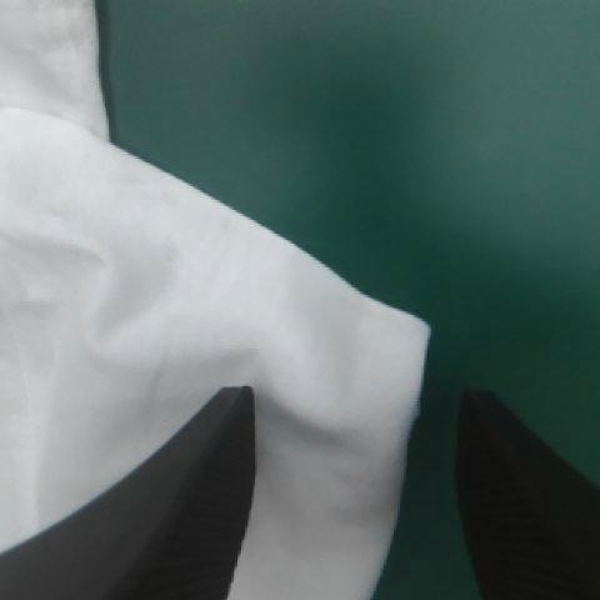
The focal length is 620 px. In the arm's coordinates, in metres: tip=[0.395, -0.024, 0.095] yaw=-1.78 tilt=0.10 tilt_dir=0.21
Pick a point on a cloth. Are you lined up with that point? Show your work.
Cloth: pixel (115, 296)
Where the gripper would land: (355, 433)
Offset right in the picture ~ -0.050 m
Offset up in the picture ~ 0.023 m
Picture right, in the arm's axes = (cos(yaw), sin(yaw)) = (cos(-1.78), sin(-1.78)) = (-0.208, -0.978)
Picture up, in the arm's axes = (-sin(yaw), cos(yaw)) = (0.978, -0.208)
Move = offset right * picture right + offset up * picture up = -0.050 * (-0.208, -0.978) + 0.023 * (0.978, -0.208) = (0.033, 0.044) m
Target = tip + move = (0.395, -0.024) + (0.033, 0.044) = (0.428, 0.020) m
Distance to move = sqrt(0.033**2 + 0.044**2) = 0.055 m
Lined up (within 0.02 m)? 0.055 >= 0.02, so no
